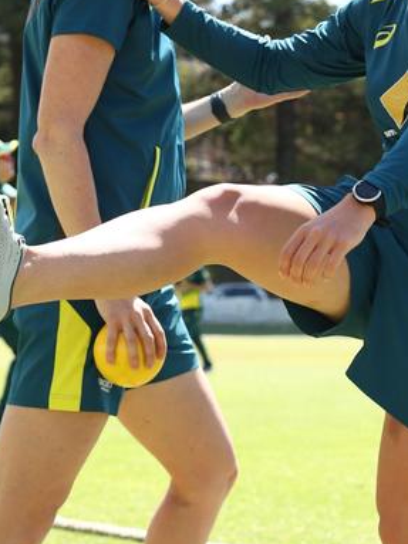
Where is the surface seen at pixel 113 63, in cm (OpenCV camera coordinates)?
(-22, -51, 344)

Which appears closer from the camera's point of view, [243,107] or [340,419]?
[243,107]

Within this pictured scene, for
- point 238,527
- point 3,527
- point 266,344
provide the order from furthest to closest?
point 266,344
point 238,527
point 3,527

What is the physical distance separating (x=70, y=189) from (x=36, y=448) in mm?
606

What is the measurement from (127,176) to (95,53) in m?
0.32

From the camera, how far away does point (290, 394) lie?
16.2 m

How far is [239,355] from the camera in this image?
2606 centimetres

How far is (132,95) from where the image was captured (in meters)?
3.47

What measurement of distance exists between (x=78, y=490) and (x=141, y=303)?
5298 millimetres

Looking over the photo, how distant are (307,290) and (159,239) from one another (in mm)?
328

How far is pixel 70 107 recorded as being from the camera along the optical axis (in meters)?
3.27

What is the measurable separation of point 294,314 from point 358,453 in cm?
737

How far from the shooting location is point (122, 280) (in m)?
2.76

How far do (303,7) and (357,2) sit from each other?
153 feet

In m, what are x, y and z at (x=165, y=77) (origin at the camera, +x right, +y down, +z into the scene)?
(-0.10, -0.49, 3.57)

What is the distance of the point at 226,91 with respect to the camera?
4.05 meters

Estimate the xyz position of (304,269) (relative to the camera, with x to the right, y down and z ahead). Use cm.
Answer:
(20, -1, 276)

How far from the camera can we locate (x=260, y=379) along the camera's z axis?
1888cm

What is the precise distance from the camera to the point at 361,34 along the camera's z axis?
3.61 meters

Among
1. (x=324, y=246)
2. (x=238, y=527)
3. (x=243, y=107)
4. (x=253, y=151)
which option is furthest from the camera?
(x=253, y=151)

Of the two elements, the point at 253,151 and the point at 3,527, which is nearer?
the point at 3,527

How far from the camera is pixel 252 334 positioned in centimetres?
3816
